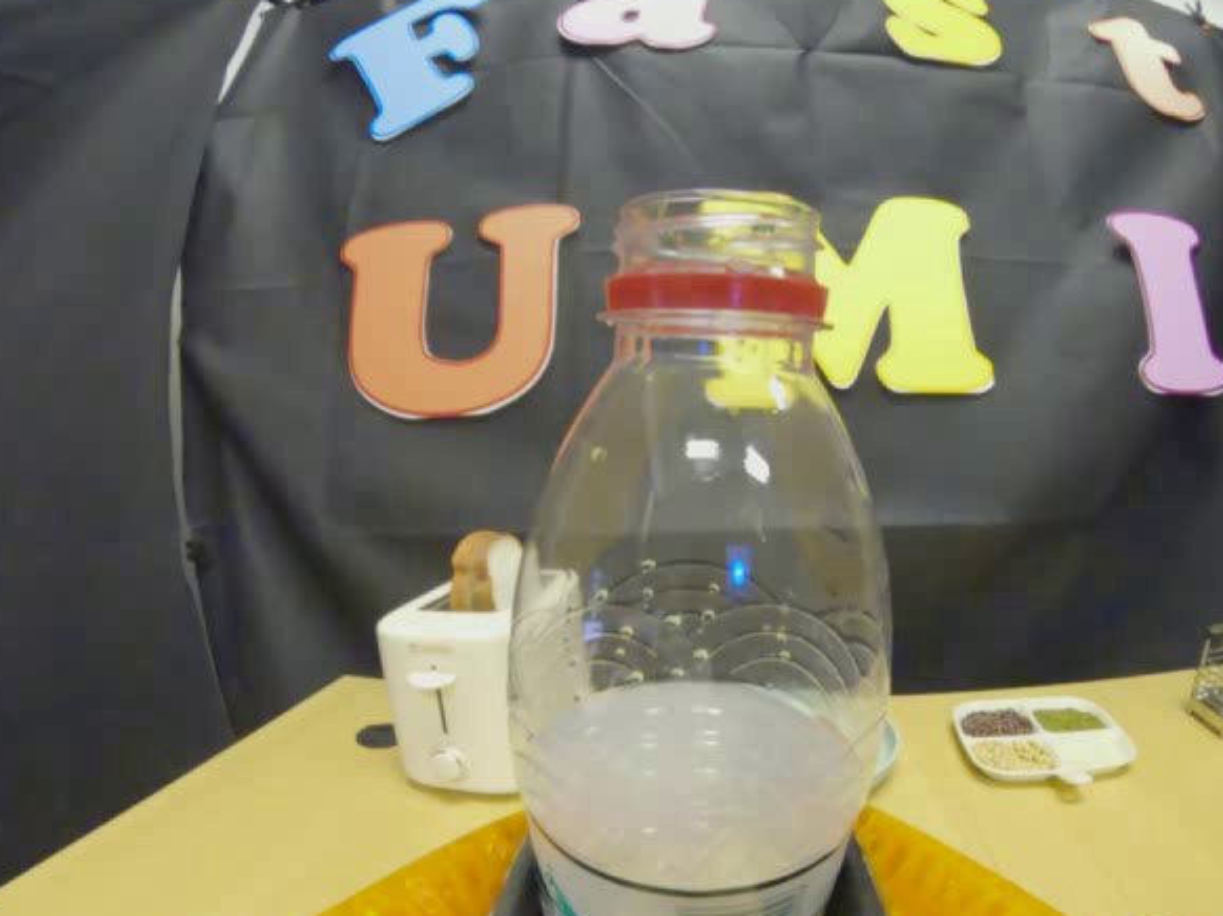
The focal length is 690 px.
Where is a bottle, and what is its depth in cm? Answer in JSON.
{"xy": [700, 637], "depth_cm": 8.8}
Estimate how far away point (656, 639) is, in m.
0.09
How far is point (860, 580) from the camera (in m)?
0.09
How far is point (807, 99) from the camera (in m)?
0.65
